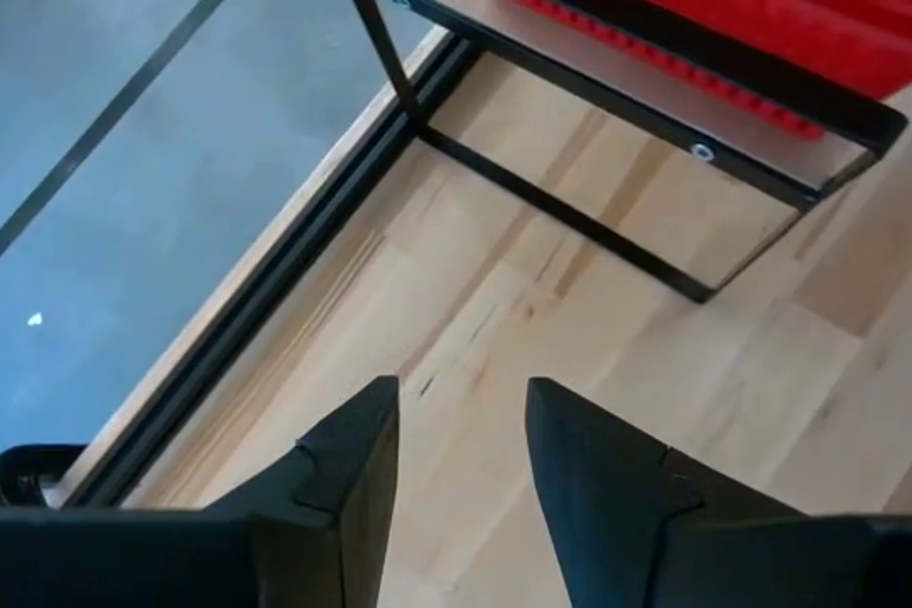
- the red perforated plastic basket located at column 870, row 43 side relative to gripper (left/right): right
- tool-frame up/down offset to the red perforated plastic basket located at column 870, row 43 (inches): 2.8 up
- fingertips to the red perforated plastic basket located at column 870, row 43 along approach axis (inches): 1.6
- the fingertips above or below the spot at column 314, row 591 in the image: above
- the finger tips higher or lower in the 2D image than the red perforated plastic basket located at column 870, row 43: lower
